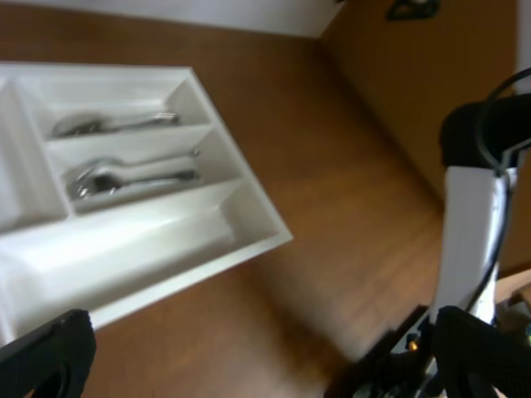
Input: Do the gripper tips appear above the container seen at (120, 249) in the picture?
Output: no
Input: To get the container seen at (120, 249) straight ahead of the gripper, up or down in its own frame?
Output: down
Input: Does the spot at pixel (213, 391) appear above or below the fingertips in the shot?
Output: below
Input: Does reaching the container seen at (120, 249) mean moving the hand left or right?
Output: left
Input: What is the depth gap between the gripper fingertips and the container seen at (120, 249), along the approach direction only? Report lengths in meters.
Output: 0.283
